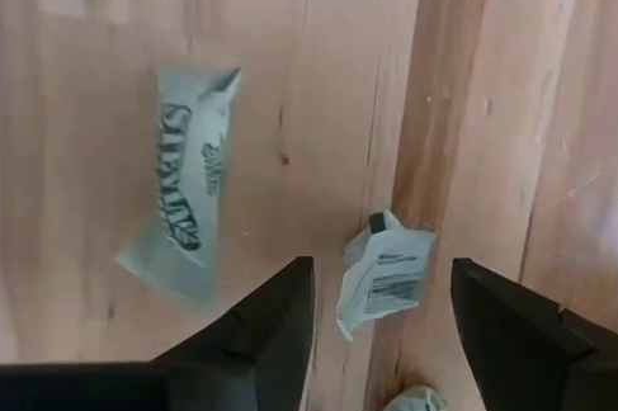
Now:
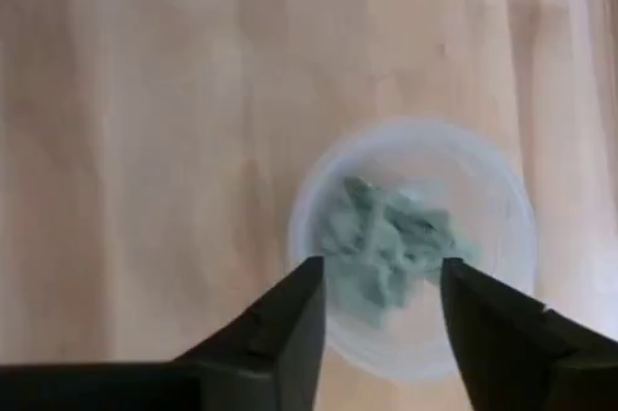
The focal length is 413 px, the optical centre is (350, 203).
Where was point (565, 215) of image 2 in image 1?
out of view
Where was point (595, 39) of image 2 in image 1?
out of view
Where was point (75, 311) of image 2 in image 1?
out of view
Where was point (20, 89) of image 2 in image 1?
out of view
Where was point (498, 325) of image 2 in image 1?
on the gripper
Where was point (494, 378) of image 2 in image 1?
on the gripper
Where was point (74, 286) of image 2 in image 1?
out of view
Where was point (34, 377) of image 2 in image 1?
on the gripper
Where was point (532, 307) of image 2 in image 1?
on the gripper
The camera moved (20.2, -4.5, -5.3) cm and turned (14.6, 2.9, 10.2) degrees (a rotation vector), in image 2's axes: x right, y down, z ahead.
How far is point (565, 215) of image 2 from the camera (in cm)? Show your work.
Match in image 1: out of view, so can't triangulate
Depth ≈ 24.7 cm
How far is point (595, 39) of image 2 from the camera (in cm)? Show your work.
Match in image 1: out of view, so can't triangulate
Depth ≈ 26.0 cm
